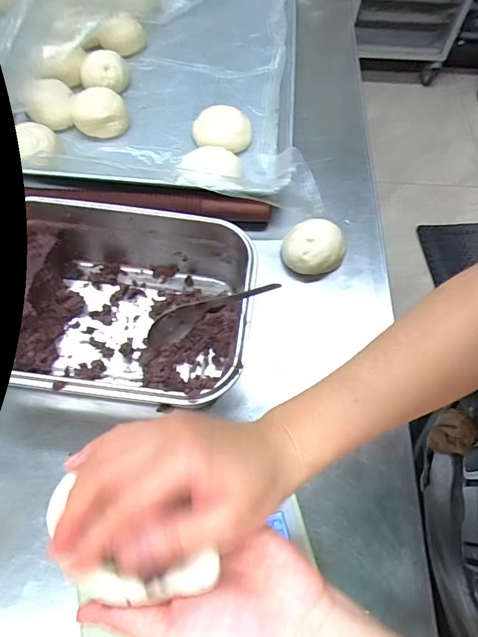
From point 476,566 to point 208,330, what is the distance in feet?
1.003

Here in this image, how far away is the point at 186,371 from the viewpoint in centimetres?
46.4

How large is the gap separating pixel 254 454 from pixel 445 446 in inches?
8.17

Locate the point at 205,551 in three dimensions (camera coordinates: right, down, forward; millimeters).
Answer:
(-17, 120, 223)

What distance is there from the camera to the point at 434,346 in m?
0.287

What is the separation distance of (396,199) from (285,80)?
124.4 centimetres

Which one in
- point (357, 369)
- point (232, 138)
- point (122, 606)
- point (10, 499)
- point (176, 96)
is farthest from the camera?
point (176, 96)

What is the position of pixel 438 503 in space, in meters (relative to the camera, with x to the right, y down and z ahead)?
(0.171, 0.158, 0.369)

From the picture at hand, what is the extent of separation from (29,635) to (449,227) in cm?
174.8

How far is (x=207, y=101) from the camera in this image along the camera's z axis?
0.670 metres

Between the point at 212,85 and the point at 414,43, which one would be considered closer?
the point at 212,85

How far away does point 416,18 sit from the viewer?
6.409ft

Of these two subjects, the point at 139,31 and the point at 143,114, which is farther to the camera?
the point at 139,31

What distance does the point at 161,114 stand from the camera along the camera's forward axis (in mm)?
670

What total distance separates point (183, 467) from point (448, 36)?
2455mm

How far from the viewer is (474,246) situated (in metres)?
1.593

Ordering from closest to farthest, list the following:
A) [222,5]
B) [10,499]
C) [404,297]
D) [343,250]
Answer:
[10,499] < [343,250] < [222,5] < [404,297]

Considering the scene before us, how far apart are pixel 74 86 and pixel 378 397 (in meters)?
0.688

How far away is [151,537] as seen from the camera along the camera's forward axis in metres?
0.210

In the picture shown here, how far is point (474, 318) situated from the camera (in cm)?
28.9

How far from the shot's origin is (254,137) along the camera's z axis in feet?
2.055

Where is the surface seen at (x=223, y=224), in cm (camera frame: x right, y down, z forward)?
(-1.6, -9.8, 44.9)

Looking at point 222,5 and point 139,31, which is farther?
point 222,5
